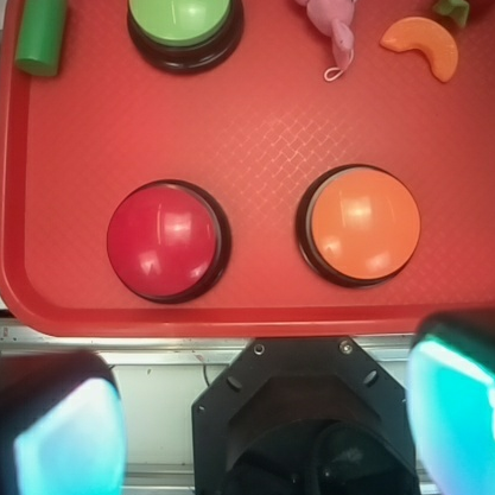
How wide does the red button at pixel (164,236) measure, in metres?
It's about 0.073m across.

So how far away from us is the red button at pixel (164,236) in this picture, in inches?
Its depth is about 9.6in.

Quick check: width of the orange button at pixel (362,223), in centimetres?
Probably around 7.0cm.

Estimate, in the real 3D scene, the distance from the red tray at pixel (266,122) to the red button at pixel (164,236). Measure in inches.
They're about 4.4in apart.

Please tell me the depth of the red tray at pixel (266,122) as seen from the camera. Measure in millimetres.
The camera is 286mm from the red tray at pixel (266,122).

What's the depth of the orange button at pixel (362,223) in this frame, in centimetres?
Maybe 24.7cm.

